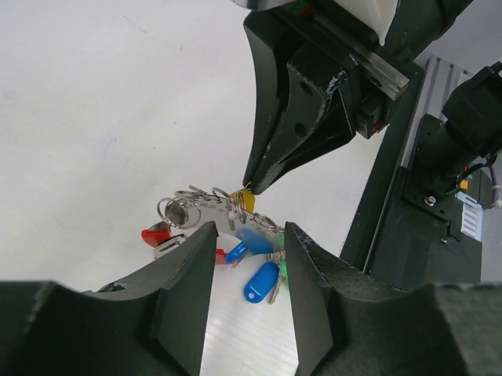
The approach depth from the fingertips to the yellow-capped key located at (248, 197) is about 56 mm.
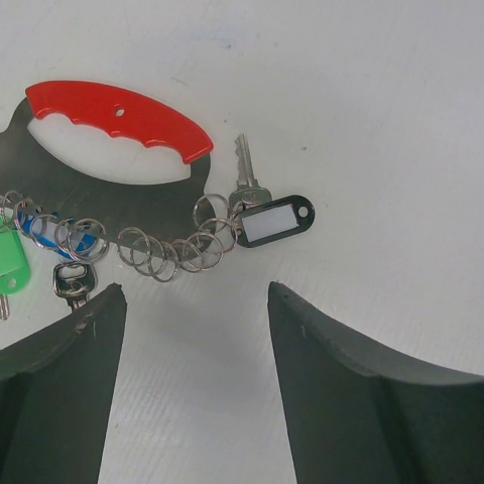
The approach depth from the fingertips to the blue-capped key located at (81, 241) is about 65 mm.
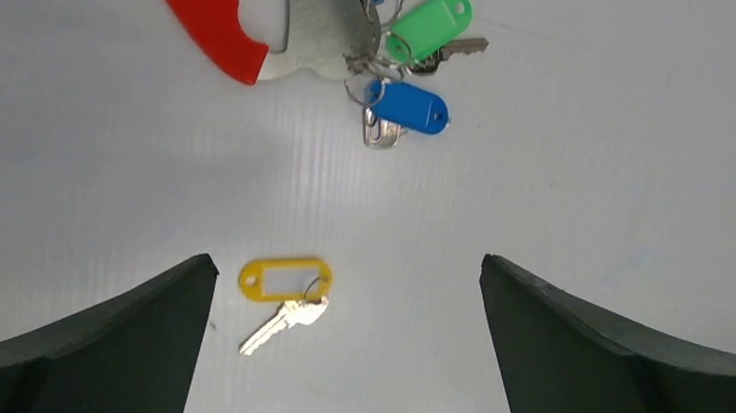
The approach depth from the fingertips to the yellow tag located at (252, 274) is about 44 mm.
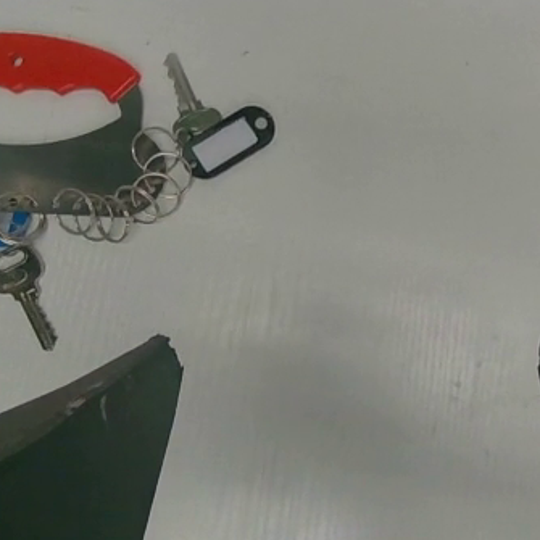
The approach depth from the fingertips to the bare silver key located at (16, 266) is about 109 mm.
